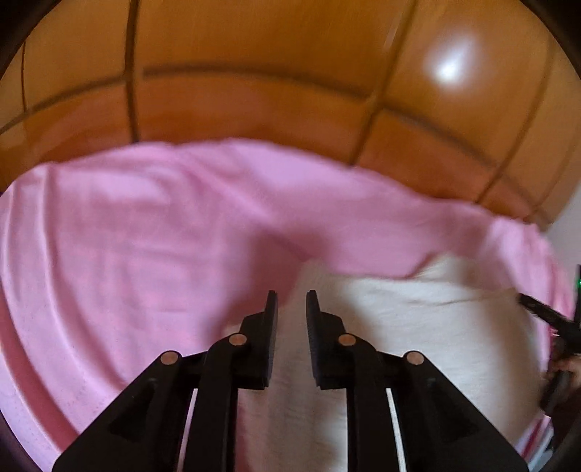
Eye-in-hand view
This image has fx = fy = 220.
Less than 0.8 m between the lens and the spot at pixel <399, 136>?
yes
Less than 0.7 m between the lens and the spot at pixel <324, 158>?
yes
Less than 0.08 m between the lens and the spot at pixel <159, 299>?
no
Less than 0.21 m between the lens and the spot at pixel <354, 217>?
no
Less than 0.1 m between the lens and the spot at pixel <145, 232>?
no
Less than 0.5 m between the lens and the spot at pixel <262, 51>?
yes
